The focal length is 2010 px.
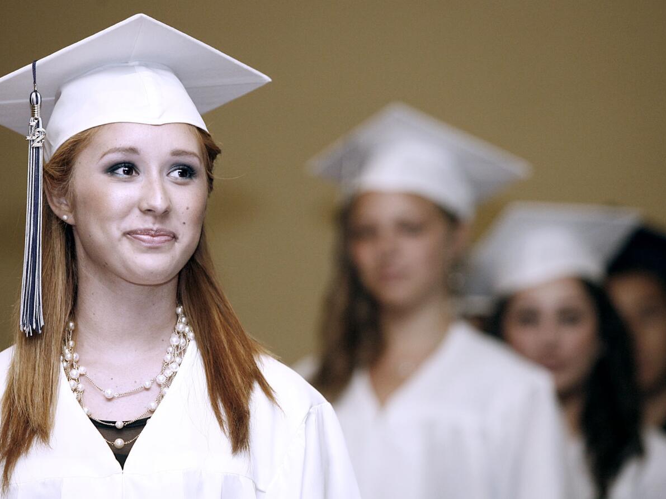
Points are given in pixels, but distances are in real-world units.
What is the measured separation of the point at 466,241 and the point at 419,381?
72 centimetres

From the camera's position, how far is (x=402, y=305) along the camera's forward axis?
8905mm

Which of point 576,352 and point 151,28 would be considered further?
point 576,352

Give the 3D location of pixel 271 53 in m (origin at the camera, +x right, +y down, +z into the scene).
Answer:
(-0.28, -0.89, 9.09)

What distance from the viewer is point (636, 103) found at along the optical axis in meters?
9.64

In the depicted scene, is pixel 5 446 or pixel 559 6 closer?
pixel 5 446

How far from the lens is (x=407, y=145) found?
345 inches

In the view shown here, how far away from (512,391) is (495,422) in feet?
0.69

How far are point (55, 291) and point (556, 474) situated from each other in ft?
15.9

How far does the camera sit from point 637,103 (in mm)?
9643

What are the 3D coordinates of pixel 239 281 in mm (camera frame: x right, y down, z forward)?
(-421, 146, 9041)

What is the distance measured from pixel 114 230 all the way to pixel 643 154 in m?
6.33

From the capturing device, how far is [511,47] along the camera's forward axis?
954 centimetres

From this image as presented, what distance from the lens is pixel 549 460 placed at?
27.3ft

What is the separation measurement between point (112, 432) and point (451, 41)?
6.06 meters

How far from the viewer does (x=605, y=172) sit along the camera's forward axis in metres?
9.58

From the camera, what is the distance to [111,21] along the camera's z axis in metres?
8.43

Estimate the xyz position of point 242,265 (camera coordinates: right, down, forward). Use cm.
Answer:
(-41, 7, 905)

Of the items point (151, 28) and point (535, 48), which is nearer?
point (151, 28)

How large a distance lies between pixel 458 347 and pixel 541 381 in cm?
40

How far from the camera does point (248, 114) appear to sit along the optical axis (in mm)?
9095
